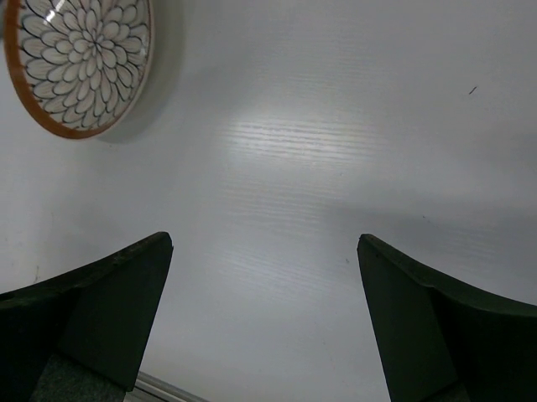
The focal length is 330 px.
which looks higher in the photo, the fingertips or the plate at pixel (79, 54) the plate at pixel (79, 54)
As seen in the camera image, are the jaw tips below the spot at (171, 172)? yes
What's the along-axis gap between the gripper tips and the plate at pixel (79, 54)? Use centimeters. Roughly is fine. 27
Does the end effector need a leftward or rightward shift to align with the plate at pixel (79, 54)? left
